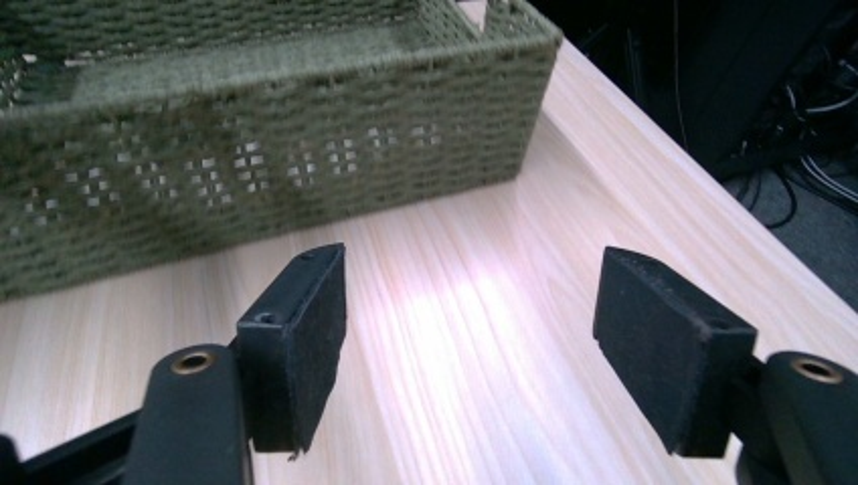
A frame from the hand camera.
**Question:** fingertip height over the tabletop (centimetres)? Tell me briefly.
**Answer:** The tips are 15.1cm up.

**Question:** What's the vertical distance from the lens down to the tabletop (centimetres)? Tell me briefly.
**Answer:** It's 24.4cm up.

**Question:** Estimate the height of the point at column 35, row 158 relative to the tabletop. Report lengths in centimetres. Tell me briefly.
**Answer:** It's 9.9cm up.

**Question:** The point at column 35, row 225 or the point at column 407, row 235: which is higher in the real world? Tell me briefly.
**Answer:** The point at column 35, row 225 is higher.

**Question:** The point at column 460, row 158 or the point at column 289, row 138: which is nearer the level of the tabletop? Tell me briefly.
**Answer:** The point at column 460, row 158 is lower.

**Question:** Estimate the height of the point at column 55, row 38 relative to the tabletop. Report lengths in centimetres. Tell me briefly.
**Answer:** Its height is 3.4cm.

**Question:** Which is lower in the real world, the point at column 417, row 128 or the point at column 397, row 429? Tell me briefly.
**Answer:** It's the point at column 397, row 429.

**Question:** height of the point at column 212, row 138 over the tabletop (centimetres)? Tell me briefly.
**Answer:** It's 9.1cm up.

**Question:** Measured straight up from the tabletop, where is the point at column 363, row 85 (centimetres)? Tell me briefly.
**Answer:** It's 10.6cm up.

